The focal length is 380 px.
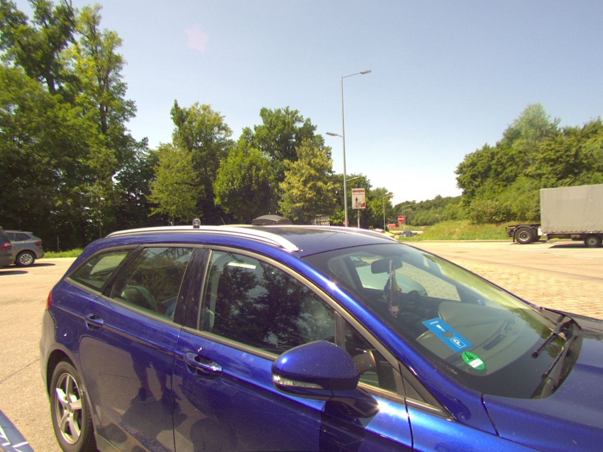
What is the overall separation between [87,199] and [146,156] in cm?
1989

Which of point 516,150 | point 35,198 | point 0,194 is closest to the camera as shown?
point 35,198

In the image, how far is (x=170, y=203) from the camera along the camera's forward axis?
106 feet

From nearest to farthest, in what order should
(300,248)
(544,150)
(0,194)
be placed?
1. (300,248)
2. (0,194)
3. (544,150)

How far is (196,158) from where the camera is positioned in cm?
4620

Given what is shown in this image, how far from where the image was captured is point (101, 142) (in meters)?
31.1

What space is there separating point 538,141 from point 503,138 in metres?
6.34

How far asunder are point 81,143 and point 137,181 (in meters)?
7.80

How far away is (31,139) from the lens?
98.1ft

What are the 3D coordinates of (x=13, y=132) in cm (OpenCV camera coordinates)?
(-1968, -622, 2491)

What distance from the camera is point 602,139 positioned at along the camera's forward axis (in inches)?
1438

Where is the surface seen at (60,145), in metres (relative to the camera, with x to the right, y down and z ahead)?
(-18.55, -6.02, 28.17)

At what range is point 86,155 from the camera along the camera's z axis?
90.0 feet

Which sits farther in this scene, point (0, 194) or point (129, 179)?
point (129, 179)

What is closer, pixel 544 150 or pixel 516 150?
pixel 544 150

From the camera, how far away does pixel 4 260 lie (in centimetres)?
1285

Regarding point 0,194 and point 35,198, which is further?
point 0,194

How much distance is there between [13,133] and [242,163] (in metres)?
17.1

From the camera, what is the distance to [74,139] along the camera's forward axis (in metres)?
27.6

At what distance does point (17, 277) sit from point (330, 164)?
57.3 feet

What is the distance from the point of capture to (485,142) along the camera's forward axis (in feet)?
159

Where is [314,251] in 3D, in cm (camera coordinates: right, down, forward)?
(8, 16, 250)

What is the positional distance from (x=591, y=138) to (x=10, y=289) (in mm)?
51152
